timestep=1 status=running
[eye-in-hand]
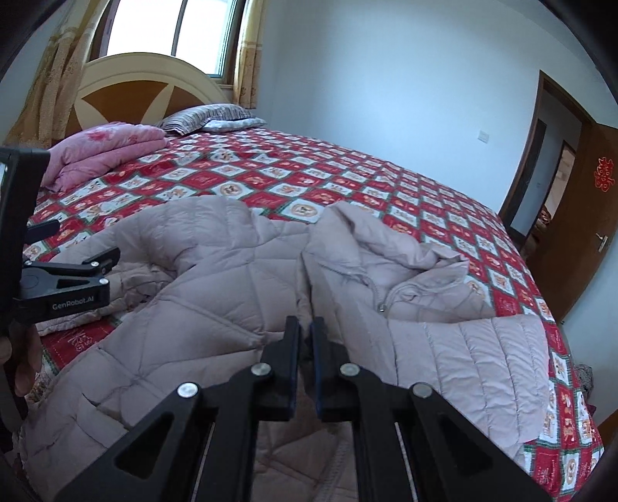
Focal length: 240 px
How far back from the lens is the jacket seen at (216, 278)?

~0.22 m.

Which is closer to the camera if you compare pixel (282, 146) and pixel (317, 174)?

Pixel (317, 174).

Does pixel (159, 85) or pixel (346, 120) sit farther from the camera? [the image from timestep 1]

Pixel (346, 120).

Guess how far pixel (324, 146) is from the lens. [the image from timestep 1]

~1.16 m.

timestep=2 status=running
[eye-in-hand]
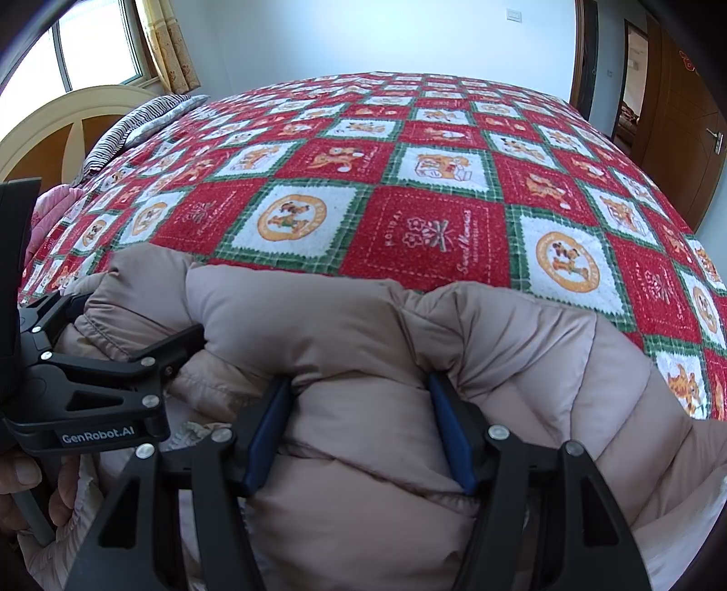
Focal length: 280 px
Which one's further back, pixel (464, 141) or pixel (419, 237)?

Pixel (464, 141).

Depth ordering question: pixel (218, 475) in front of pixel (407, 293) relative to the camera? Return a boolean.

True

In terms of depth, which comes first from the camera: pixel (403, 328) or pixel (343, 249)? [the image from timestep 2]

Pixel (403, 328).

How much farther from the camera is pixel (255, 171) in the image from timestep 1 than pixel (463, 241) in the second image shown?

0.49 m.

